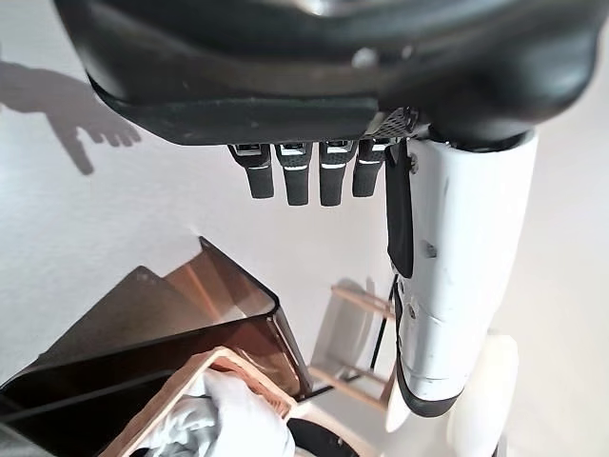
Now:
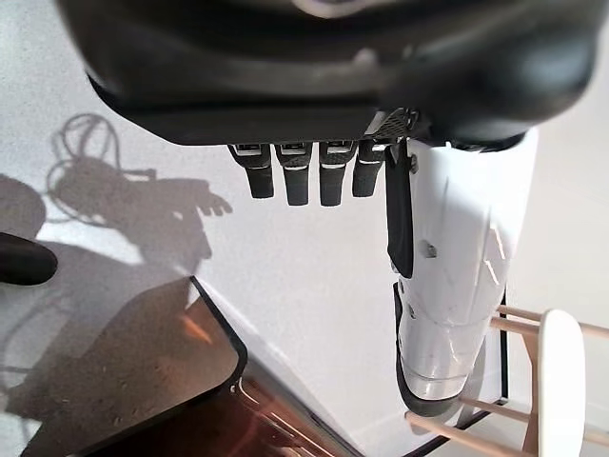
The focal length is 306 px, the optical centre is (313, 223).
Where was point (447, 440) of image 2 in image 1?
[333, 389]
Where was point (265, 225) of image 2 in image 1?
[255, 206]
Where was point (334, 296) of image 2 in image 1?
[286, 270]
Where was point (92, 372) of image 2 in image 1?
[116, 292]
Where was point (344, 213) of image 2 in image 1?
[308, 210]
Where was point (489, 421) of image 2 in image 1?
[361, 381]
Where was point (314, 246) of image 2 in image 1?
[282, 229]
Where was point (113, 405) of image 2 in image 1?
[125, 320]
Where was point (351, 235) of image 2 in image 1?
[308, 227]
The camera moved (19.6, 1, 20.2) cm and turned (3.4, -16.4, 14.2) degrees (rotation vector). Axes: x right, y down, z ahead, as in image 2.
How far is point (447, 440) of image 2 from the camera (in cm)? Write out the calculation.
Same point in image 1: (333, 389)
Lens distortion: small
Corrected for the turn = (333, 389) rotated by (-3.4, 16.4, -14.2) degrees = (476, 406)
Shift in y = 406 - 440 = -34 px
Pixels from centre = 406 - 223 = 183 px
Depth = (focal length * move down - pixels from centre * move ahead) / shift = (306 * 1 - 183 * 20.2) / (-34) = (306 - 3696.6) / (-34) = -3390.6 / (-34) = 99.7 cm
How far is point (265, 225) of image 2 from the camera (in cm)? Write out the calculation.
Same point in image 1: (255, 206)
Lens distortion: small
Corrected for the turn = (255, 206) rotated by (-3.4, 16.4, -14.2) degrees = (342, 228)
Shift in x = 342 - 265 = 77 px
Pixels from centre = 342 - 313 = 29 px
Depth = (focal length * move right - pixels from centre * move ahead) / shift = (306 * 19.6 - 29 * 20.2) / 77 = (5997.6 - 585.8) / 77 = 5411.8 / 77 = 70.3 cm
